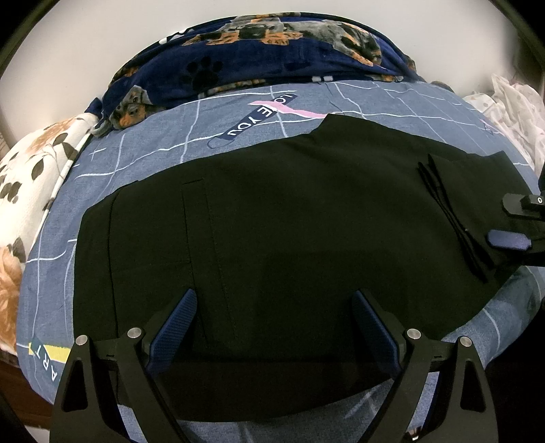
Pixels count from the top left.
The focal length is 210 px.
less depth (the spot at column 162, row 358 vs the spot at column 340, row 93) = the spot at column 162, row 358
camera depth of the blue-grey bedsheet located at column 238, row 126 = 240mm
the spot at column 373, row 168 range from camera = 159mm
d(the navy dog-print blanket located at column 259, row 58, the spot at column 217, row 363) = 418mm
